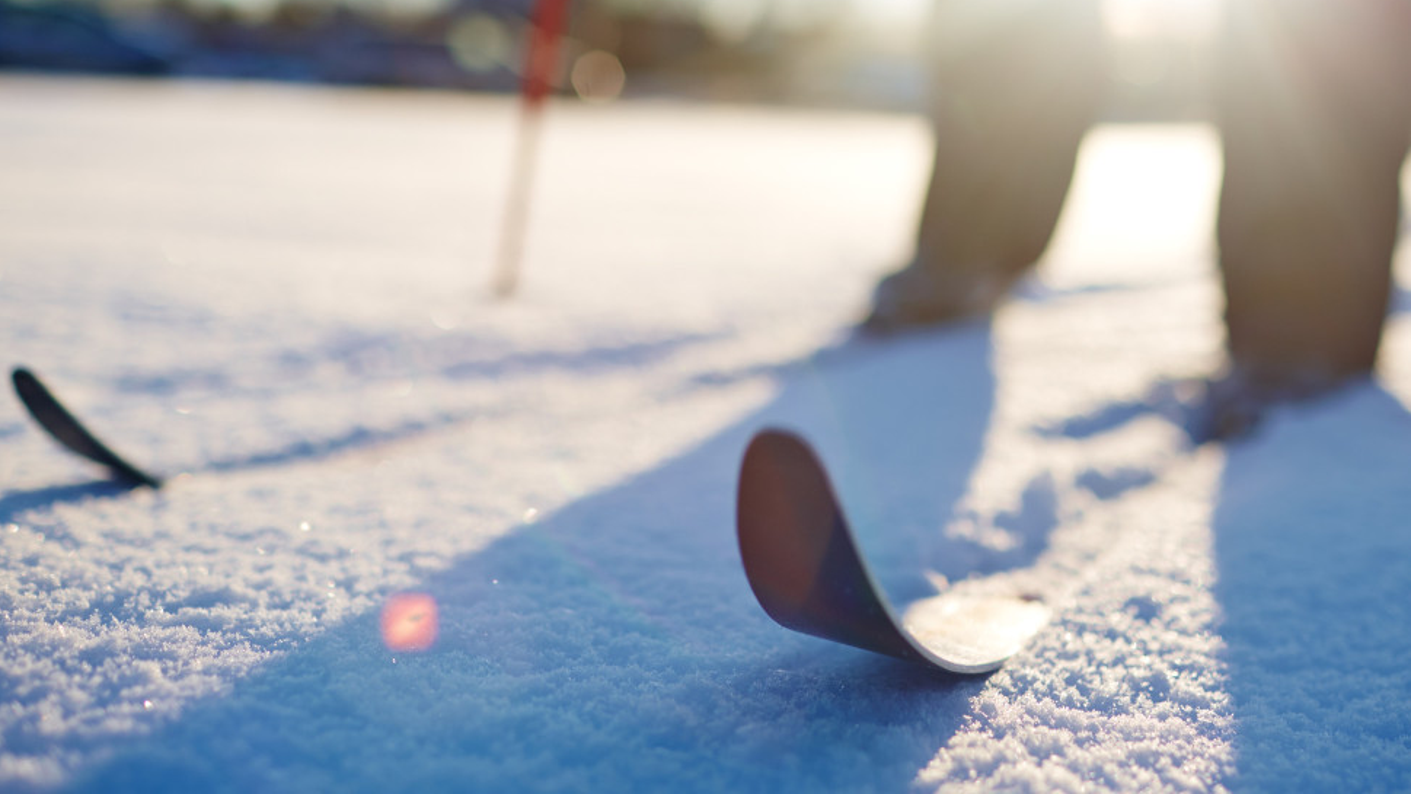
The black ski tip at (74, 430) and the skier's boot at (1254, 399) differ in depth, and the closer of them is the black ski tip.
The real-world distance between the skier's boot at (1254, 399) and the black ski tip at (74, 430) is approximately 897 mm.
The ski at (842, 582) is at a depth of 533 mm.
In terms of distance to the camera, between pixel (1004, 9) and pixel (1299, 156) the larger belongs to pixel (1004, 9).
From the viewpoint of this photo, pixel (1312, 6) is 1057 mm away.
